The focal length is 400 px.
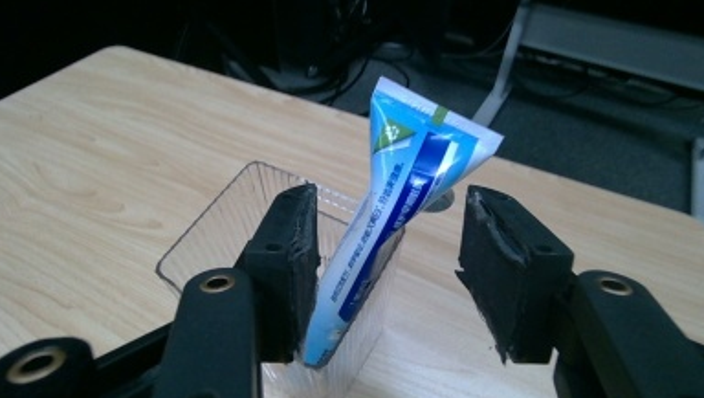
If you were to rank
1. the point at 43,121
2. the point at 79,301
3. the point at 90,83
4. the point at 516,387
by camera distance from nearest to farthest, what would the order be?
the point at 516,387, the point at 79,301, the point at 43,121, the point at 90,83

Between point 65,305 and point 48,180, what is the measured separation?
0.548 ft

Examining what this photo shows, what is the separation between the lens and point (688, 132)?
1462 millimetres

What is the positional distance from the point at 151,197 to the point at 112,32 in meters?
0.97

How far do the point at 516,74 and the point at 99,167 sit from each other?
5.657ft

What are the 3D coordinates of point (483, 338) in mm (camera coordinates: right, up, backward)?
(97, -103, -291)

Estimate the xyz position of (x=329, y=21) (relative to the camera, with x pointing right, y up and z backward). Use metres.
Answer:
(-0.091, 0.715, -1.609)

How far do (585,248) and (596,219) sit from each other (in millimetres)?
41

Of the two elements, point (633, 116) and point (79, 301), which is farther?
point (633, 116)

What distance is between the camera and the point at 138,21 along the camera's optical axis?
119.7 cm

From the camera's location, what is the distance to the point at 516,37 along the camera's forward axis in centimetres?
139.4

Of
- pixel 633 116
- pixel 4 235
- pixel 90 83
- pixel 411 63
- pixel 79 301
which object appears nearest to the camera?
pixel 79 301

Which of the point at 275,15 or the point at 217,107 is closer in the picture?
the point at 217,107

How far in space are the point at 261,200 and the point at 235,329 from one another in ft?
0.70

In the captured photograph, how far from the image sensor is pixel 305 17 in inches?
60.17

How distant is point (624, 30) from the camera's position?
4.111ft

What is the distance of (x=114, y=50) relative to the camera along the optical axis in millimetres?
608

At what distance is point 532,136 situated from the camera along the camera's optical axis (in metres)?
1.44

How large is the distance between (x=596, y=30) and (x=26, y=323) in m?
1.58

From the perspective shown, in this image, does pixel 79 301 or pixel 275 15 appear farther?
pixel 275 15

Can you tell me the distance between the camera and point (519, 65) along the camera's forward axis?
179.8 cm

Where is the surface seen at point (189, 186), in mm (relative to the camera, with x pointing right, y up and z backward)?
(-164, 13, -407)

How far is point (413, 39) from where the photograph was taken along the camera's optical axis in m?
1.64
